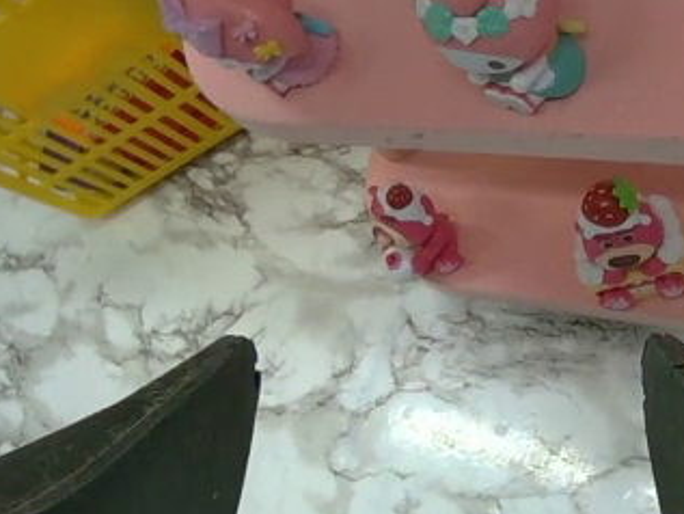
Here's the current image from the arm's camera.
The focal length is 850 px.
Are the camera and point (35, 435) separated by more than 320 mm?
Yes
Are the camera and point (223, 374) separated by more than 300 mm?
No
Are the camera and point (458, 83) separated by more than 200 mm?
Yes
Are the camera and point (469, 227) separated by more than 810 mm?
No
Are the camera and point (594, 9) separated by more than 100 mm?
Yes
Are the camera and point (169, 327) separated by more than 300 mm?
Yes
